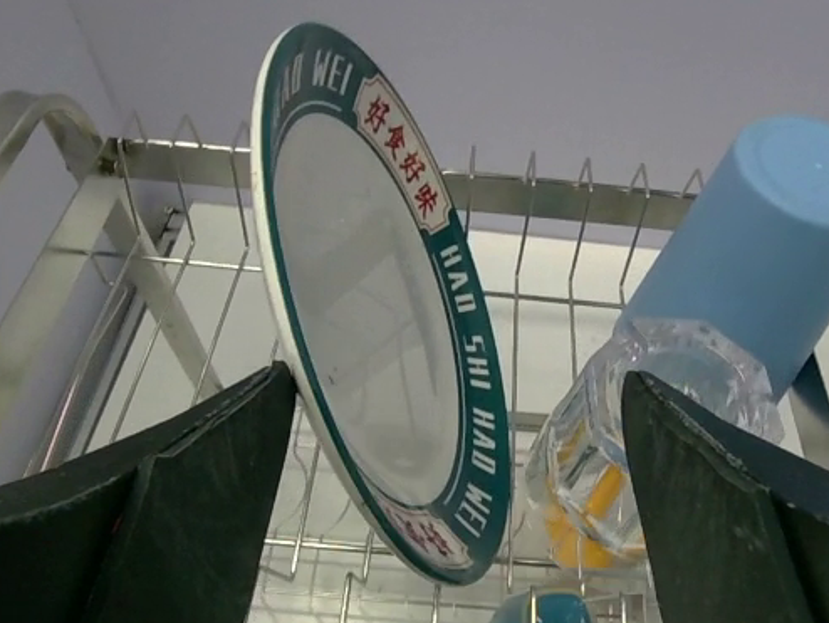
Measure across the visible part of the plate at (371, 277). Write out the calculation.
Actual size ≈ 18.2 cm
Opposite edges: (293, 26), (463, 584)
Size in the image = sqrt((463 - 293)^2 + (584 - 26)^2) = 583 px
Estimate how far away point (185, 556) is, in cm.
9.6
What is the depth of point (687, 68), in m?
0.63
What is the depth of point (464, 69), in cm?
64.3
